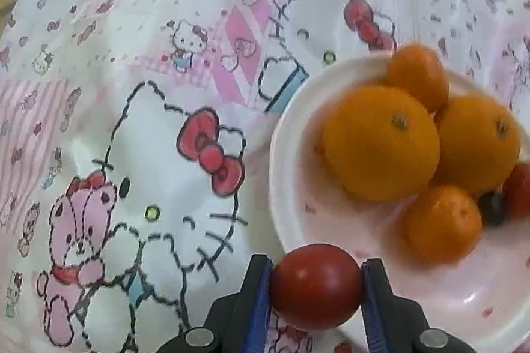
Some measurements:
The estimated width of one of the oranges is 0.065 metres.
In this photo, of the red tomato and the plate, the one closer to the camera is the red tomato.
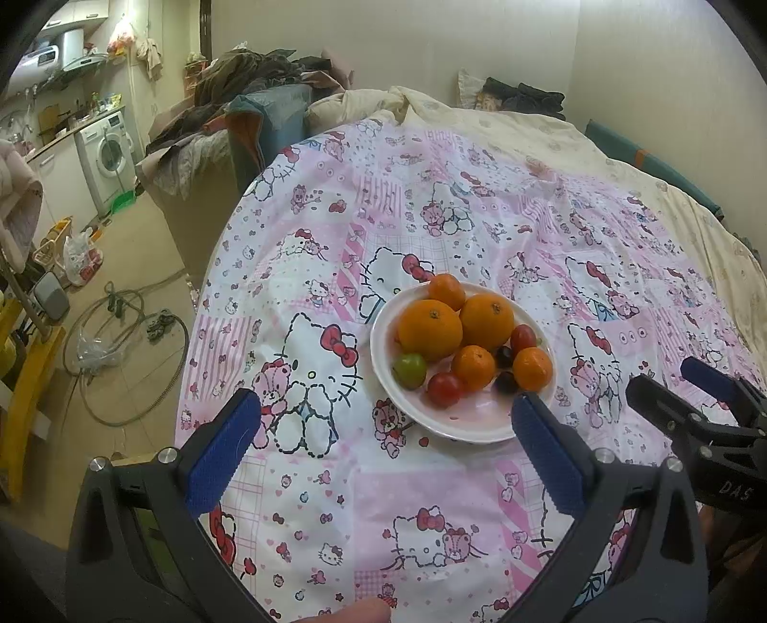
The estimated width of the green tomato is 0.032 metres.
In this photo, of the pink cartoon-cat cloth and the white plate, the one closer to the camera is the white plate.
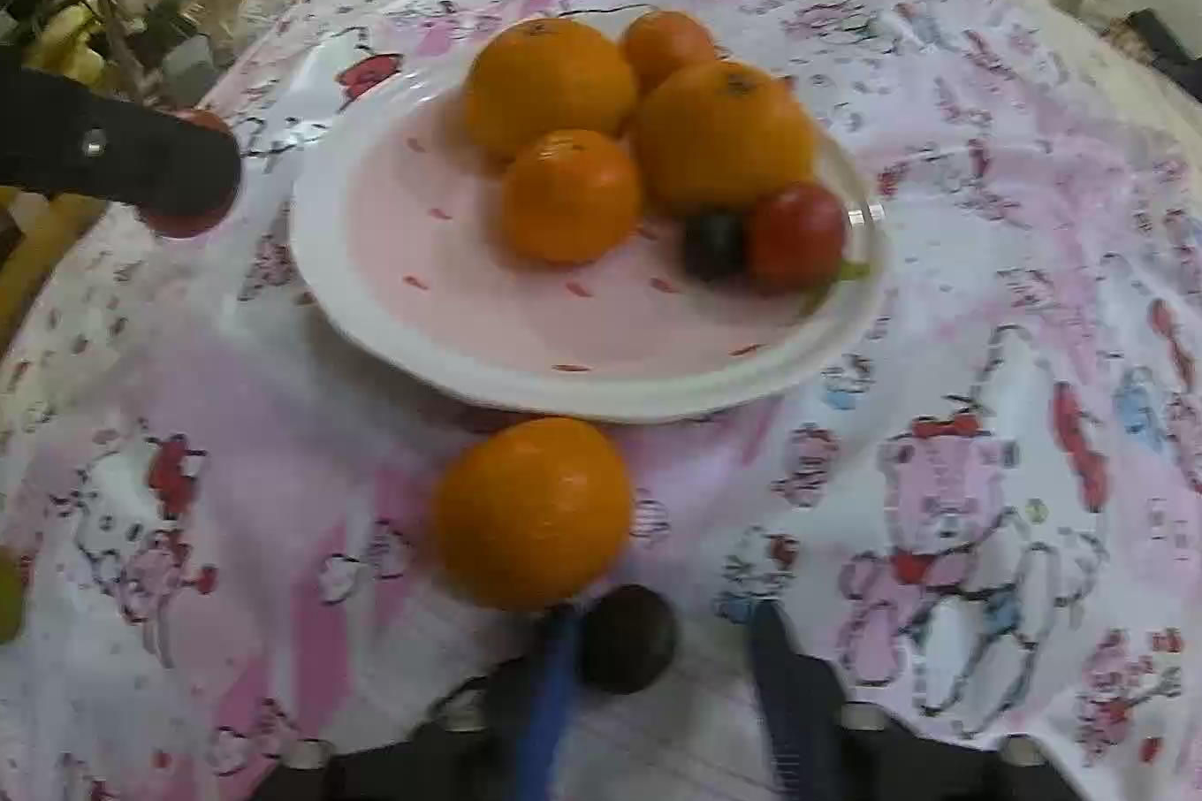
The estimated width of the dark grape is 0.021 metres.
In this photo, of the dark grape and the plate, the one closer to the camera is the dark grape.
